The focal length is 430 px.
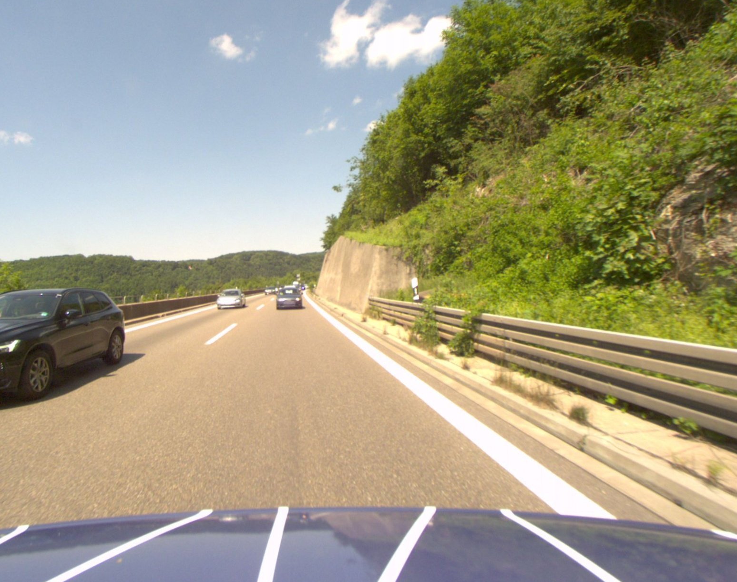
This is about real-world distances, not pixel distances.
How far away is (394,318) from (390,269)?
5.52 meters

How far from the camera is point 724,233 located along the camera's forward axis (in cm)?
732

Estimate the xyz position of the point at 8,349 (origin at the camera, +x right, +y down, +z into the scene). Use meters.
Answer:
(-4.87, 0.80, 5.02)

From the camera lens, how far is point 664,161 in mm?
9157

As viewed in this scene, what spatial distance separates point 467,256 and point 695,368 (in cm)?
1286

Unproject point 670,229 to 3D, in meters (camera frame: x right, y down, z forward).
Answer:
(4.86, -1.01, 8.42)

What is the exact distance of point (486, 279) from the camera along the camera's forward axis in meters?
14.7

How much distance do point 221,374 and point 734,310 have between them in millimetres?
7606

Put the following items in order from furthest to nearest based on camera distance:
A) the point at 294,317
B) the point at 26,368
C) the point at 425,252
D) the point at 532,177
the point at 294,317 > the point at 425,252 > the point at 532,177 > the point at 26,368

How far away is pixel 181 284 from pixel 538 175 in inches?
1877

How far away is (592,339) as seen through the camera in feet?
23.0

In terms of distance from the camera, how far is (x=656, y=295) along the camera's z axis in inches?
329

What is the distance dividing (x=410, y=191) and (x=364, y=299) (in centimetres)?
1960

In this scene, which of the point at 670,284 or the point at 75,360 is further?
the point at 670,284

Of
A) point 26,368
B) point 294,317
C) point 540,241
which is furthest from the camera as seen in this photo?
point 294,317

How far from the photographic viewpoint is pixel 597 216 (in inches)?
364

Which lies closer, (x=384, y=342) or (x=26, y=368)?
(x=26, y=368)

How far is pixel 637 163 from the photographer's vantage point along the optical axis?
30.4 feet

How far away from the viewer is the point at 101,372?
7.96 metres

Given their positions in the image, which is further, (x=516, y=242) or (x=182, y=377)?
(x=516, y=242)

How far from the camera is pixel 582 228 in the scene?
9.50 m

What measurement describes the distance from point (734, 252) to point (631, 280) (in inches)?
57.4

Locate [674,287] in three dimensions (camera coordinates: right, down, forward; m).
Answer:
(4.85, -0.05, 8.31)
